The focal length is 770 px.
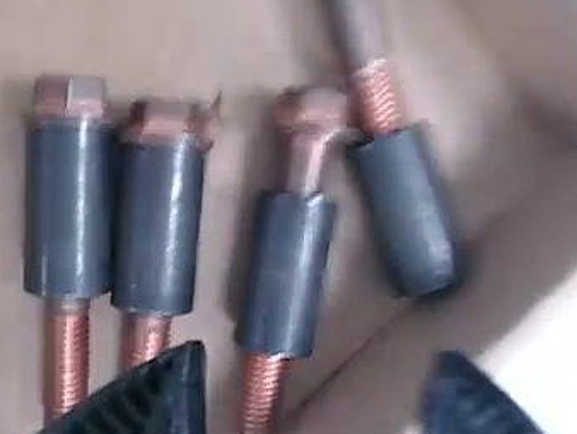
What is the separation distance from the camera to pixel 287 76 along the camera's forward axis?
174mm

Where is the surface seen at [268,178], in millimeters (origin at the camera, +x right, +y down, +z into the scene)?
(-5, -9, 177)

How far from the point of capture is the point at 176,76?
170 mm

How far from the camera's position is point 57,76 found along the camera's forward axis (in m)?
0.165

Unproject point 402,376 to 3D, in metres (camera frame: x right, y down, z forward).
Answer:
(0.024, 0.034, 0.167)

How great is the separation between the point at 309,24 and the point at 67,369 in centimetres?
9.4

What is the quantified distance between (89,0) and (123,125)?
27 millimetres

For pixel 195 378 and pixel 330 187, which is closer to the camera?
pixel 195 378

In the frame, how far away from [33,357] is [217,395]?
4.3cm

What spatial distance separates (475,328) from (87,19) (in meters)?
0.105

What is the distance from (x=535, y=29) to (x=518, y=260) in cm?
4.9

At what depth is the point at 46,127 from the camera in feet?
0.511

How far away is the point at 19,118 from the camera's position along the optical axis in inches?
6.50

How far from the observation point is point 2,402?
0.172m

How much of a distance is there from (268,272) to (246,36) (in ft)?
0.172

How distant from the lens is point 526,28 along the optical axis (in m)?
0.168

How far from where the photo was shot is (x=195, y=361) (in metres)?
0.128

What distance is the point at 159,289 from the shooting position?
0.162 metres

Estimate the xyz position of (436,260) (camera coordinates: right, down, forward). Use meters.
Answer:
(0.033, 0.010, 0.173)

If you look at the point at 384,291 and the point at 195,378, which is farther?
the point at 384,291
